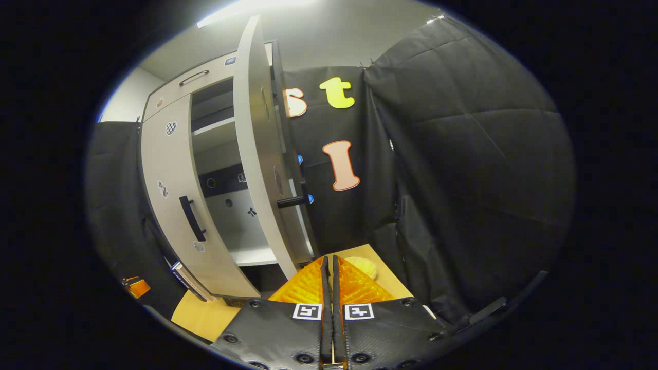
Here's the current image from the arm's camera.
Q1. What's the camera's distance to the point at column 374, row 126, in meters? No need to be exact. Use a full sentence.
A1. The distance between the lens and the point at column 374, row 126 is 0.95 m.

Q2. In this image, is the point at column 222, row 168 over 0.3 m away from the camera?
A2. Yes

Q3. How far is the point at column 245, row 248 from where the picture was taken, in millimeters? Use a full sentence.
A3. The point at column 245, row 248 sits 544 mm from the camera.

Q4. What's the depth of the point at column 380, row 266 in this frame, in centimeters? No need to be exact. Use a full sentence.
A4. Looking through the camera, the point at column 380, row 266 is about 71 cm away.

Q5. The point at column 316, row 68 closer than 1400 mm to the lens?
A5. Yes

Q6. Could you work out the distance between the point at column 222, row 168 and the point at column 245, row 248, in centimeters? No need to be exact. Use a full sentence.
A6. The actual distance between the point at column 222, row 168 and the point at column 245, row 248 is close to 38 cm.

